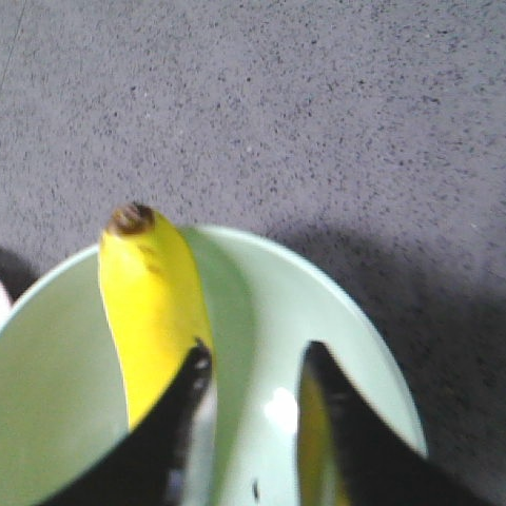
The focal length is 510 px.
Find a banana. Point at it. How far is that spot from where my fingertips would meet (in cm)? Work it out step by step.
Where the fingertips would meet: at (250, 382), depth ≈ 11.7 cm
Banana: at (149, 276), depth ≈ 19.1 cm
Ahead = object depth − fingertip depth = 19.1 − 11.7 = 7.4 cm
Right of the fingertips ≈ -3.7 cm
Down from the fingertips ≈ -1.9 cm
Total distance = √(ahead² + right² + down²) = √(7.4² + (-3.7)² + (-1.9)²) = 8.5 cm
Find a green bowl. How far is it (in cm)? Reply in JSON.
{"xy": [40, 410], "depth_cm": 24.8}
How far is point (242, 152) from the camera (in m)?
0.333
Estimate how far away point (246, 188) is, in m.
0.323
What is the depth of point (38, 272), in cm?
35.0
